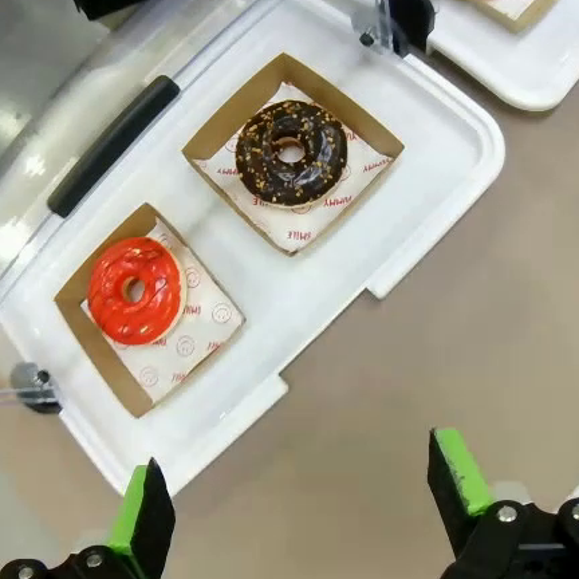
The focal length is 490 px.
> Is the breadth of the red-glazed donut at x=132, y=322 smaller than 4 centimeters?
Nope.
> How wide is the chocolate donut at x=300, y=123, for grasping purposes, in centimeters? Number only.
9.2
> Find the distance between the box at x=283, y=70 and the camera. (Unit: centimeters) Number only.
40.4
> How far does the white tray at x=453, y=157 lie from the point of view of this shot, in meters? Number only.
0.388
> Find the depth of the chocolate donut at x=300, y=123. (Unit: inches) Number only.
15.4
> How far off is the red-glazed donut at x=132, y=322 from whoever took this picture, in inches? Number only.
15.1
